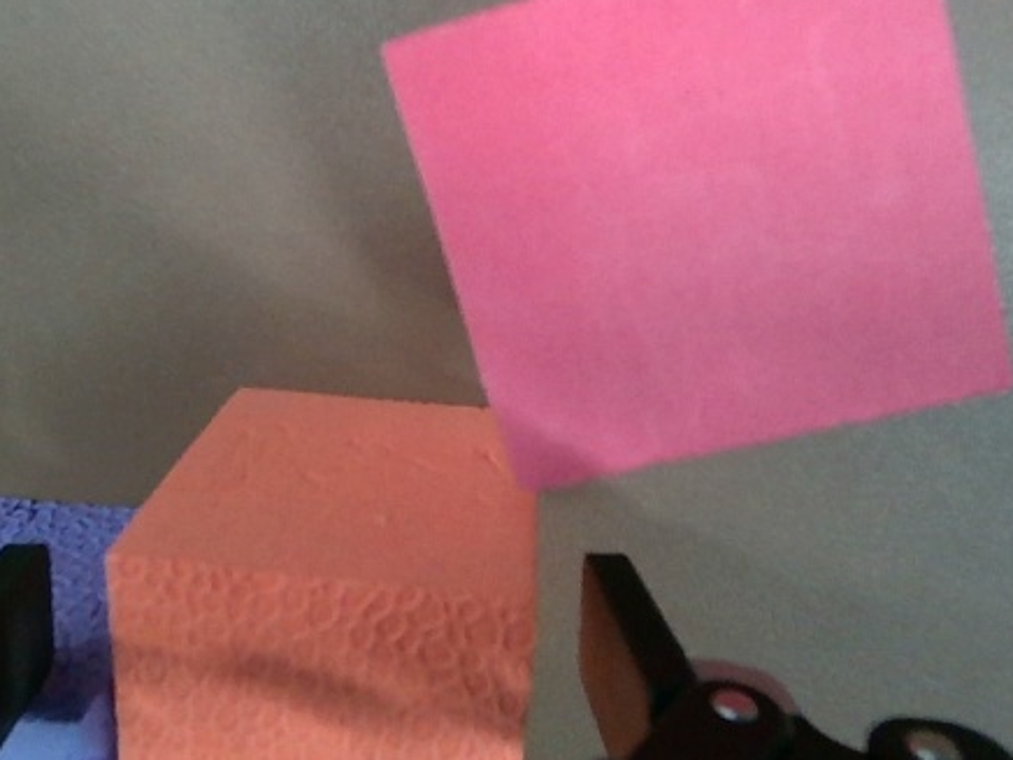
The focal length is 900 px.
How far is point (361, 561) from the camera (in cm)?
12.4
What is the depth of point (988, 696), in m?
0.176
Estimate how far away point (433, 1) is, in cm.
16.1
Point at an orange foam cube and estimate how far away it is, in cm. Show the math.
Location: (319, 621)
Edges: (110, 598), (535, 598)
Size in the image = 535 − 110 = 425 px
Physical size ≈ 5.8 cm
Depth = focal length × physical size ÷ size in the image = 900 × 5.8 ÷ 425 = 12.3 cm
